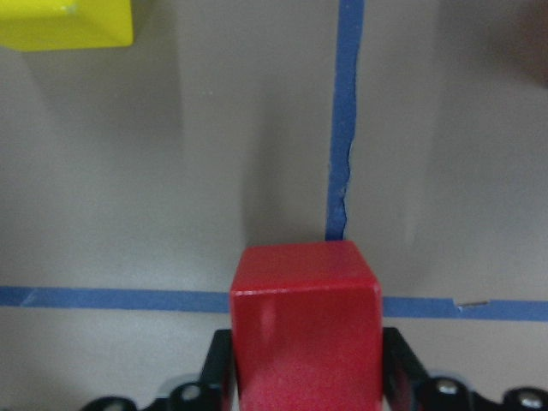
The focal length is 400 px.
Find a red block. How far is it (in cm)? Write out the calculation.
Location: (305, 300)
Edges: (233, 325), (381, 325)
Apparent span = 381 - 233 = 148 px
Real span ≈ 4.8 cm
Distance from the camera = focal length × real span / apparent span = 400 × 4.8 / 148 = 13.0 cm
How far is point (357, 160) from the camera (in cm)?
16.9
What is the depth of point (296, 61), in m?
0.162
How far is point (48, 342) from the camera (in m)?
0.187
